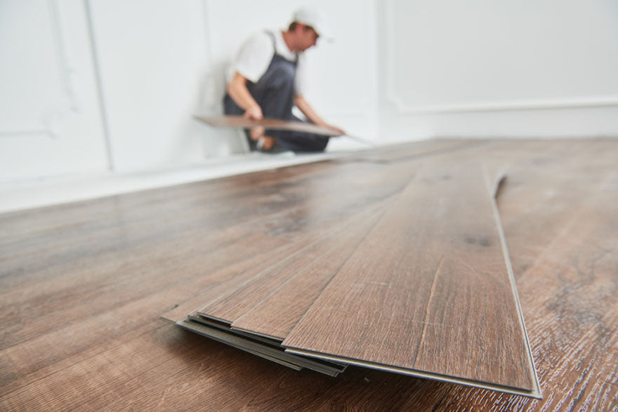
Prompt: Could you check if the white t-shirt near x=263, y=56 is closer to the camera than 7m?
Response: Yes

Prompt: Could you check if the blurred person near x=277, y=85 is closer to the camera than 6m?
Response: Yes

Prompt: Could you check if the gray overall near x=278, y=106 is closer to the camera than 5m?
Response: Yes

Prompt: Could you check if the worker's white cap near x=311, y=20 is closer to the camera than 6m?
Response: Yes

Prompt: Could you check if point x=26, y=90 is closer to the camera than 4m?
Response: Yes

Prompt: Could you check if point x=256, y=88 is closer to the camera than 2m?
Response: No

